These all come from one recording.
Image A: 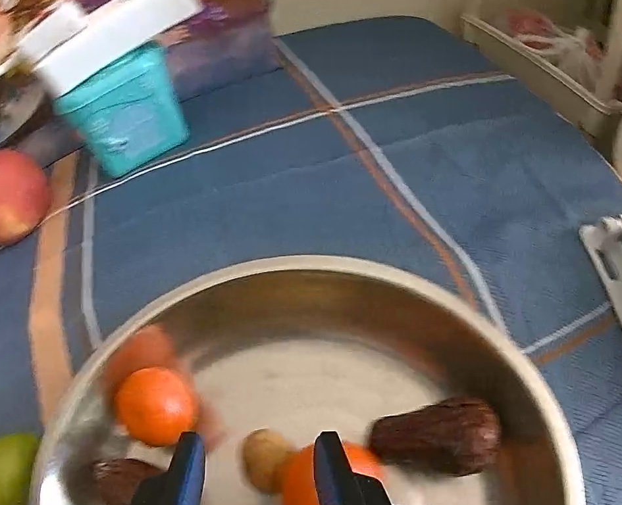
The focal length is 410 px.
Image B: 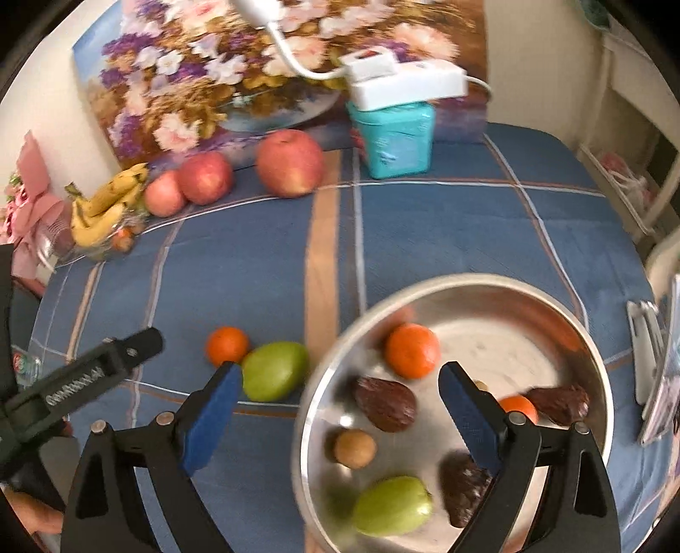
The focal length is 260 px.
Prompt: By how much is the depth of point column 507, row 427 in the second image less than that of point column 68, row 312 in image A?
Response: 14.5 cm

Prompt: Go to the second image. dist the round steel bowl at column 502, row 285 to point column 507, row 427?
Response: approx. 12.5 cm

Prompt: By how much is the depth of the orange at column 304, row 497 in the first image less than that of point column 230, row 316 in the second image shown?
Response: 9.6 cm

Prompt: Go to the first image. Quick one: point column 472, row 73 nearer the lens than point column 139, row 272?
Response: no

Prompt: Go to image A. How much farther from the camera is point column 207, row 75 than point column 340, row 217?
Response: approx. 10.2 cm

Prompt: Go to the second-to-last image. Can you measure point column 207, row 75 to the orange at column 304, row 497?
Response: approx. 33.7 cm

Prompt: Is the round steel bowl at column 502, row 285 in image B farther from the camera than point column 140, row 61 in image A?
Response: no

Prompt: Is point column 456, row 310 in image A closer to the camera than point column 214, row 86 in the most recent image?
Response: yes

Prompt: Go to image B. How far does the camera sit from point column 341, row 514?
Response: approx. 12.5 cm

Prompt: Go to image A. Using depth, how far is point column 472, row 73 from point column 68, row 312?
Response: approx. 38.2 cm

